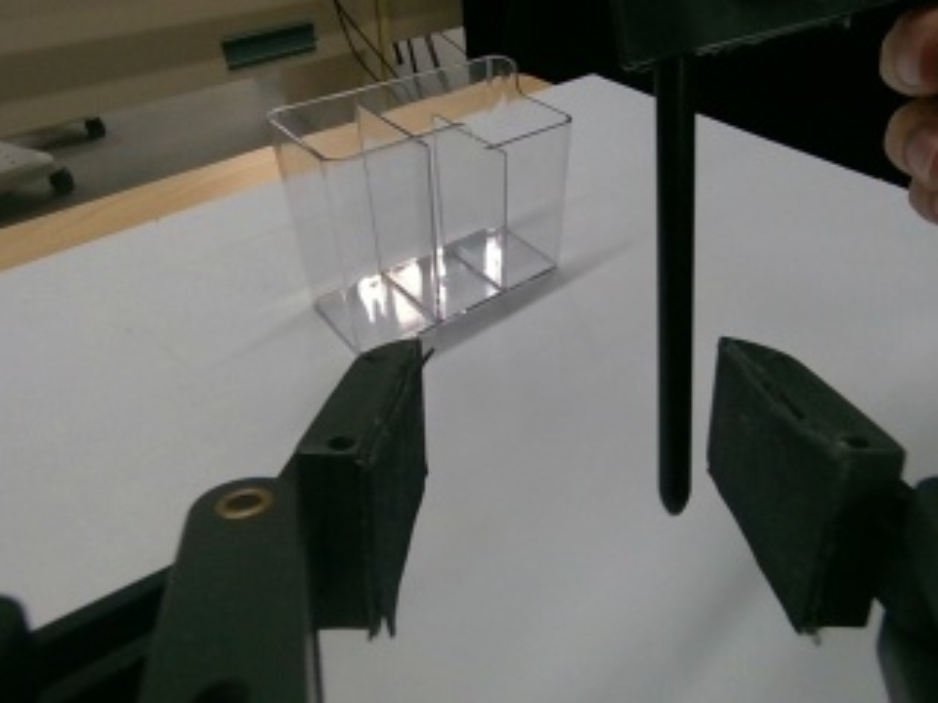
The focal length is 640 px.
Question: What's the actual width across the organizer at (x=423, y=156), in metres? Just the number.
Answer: 0.132

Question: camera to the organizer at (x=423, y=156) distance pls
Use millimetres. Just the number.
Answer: 254

